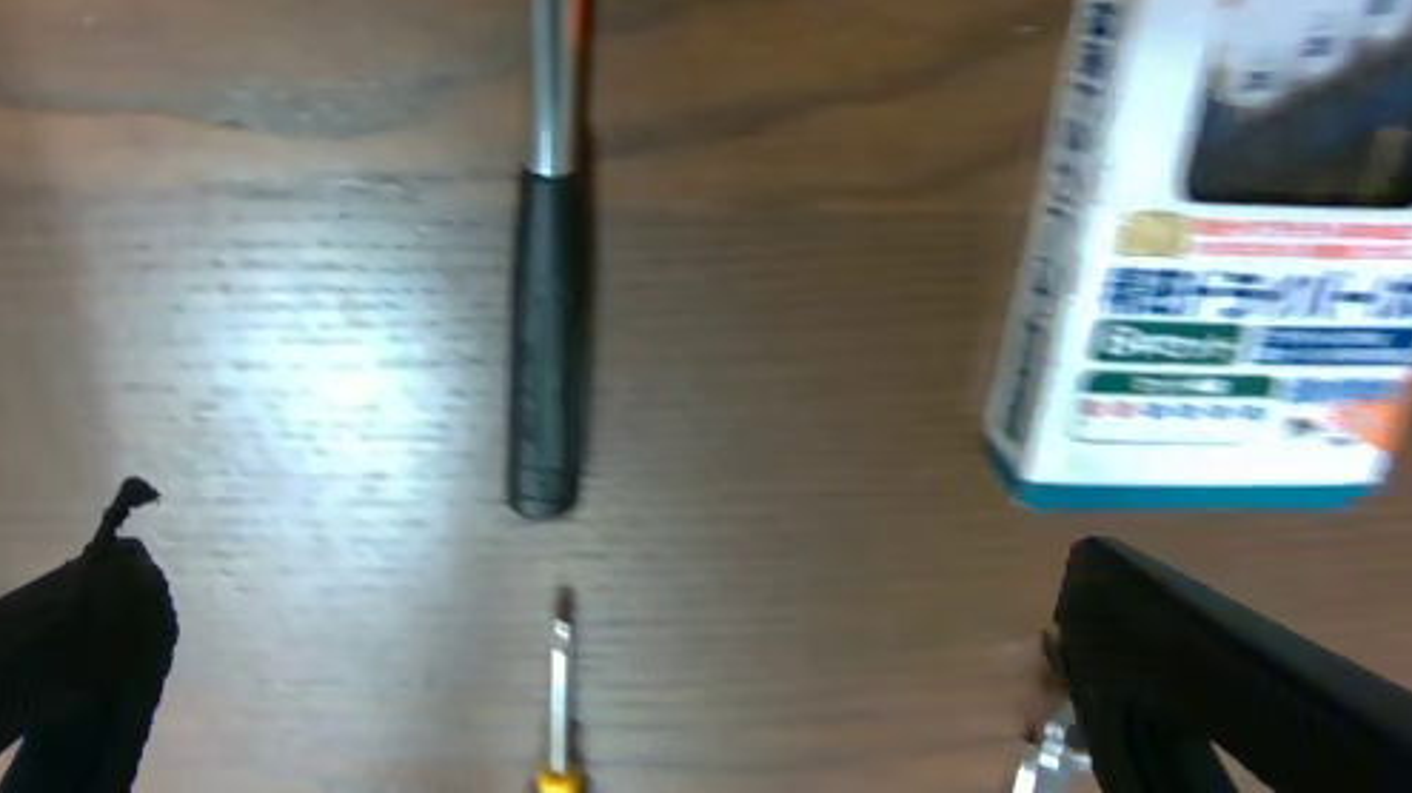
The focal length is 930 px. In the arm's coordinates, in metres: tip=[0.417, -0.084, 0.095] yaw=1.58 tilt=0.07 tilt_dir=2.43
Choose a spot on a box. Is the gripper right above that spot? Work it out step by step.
Box: at (1287, 106)
Going straight down, the gripper lands at: (584, 269)
Gap right in the picture ≈ 0.132 m
Gap up in the picture ≈ 0.034 m
Picture right, in the arm's axes = (cos(yaw), sin(yaw)) = (cos(1.58), sin(1.58)) = (-0.009, 1.000)
Picture up, in the arm's axes = (-sin(yaw), cos(yaw)) = (-1.000, -0.009)
Move = gap right · picture right + gap up · picture up = 0.132 · (-0.009, 1.000) + 0.034 · (-1.000, -0.009) = (-0.035, 0.132) m
Goal = tip + move = (0.417, -0.084) + (-0.035, 0.132) = (0.382, 0.048) m
Distance to move = √((-0.035)² + 0.132²) = 0.137 m
Lined up (within 0.02 m)? 0.137 ≥ 0.02, so no
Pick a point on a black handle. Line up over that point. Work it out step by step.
Black handle: at (551, 195)
Going straight down, the gripper lands at: (584, 269)
Gap right in the picture ≈ -0.006 m
Gap up in the picture ≈ 0.016 m
Picture right, in the arm's axes = (cos(yaw), sin(yaw)) = (cos(1.58), sin(1.58)) = (-0.009, 1.000)
Picture up, in the arm's axes = (-sin(yaw), cos(yaw)) = (-1.000, -0.009)
Move = gap right · picture right + gap up · picture up = -0.006 · (-0.009, 1.000) + 0.016 · (-1.000, -0.009) = (-0.016, -0.006) m
Goal = tip + move = (0.417, -0.084) + (-0.016, -0.006) = (0.401, -0.090) m
Distance to move = √((-0.016)² + (-0.006)²) = 0.017 m
Lined up before moving (within 0.02 m)? 0.017 < 0.02, so yes
